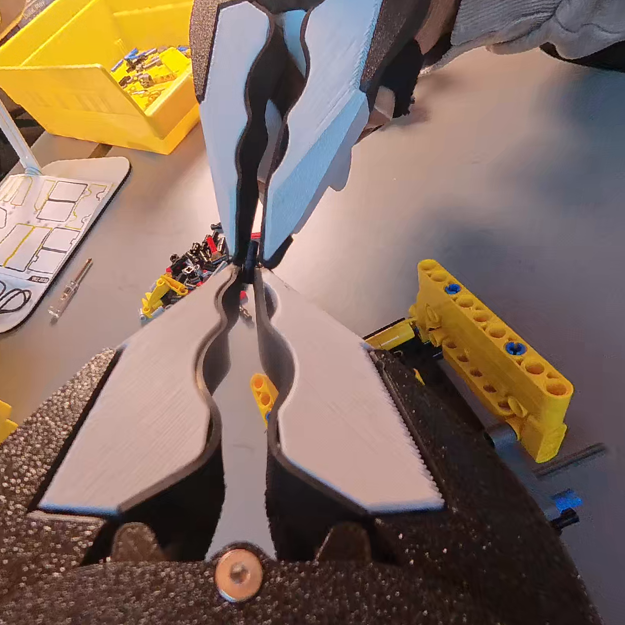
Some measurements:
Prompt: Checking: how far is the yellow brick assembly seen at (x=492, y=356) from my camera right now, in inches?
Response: 5.7 inches

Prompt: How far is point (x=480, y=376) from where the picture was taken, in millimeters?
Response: 164 millimeters

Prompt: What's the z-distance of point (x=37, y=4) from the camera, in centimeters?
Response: 48.4 centimeters

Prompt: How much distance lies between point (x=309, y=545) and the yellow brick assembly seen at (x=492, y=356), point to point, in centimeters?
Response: 11.2 centimeters

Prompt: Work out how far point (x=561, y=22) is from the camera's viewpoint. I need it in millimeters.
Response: 247 millimeters

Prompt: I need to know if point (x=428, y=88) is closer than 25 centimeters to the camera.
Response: No

